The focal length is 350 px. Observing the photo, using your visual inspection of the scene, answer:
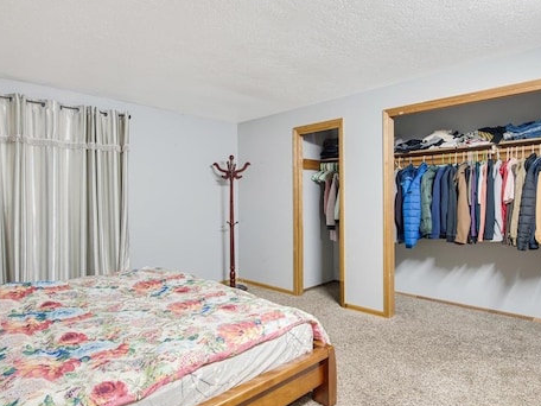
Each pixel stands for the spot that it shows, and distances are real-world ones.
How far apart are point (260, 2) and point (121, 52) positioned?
1230 millimetres

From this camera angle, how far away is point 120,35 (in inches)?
90.1

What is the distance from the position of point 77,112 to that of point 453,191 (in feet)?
12.6

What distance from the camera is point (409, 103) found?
3.42m

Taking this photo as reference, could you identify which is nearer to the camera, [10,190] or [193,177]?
[10,190]

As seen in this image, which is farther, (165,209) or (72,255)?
(165,209)

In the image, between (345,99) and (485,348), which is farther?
(345,99)

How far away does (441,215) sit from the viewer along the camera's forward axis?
366 centimetres

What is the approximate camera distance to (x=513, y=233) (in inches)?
127

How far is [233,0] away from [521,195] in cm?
289

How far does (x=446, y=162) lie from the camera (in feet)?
12.7

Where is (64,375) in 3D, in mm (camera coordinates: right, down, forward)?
(-795, 664, 1322)

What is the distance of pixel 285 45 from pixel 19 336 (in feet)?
7.86

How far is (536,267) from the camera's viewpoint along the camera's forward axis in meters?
3.57

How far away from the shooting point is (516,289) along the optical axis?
3681 millimetres

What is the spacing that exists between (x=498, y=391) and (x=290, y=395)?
1.34 metres

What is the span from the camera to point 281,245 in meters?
4.55

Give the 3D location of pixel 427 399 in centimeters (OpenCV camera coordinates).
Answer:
(91, 115, 214)

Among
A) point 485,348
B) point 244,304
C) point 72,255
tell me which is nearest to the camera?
point 244,304

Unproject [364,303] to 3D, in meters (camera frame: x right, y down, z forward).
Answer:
(0.97, 1.04, 3.76)

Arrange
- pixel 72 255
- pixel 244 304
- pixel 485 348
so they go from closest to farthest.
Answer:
pixel 244 304, pixel 485 348, pixel 72 255

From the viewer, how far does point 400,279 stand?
4.50 metres

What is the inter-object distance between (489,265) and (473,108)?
1.67 metres
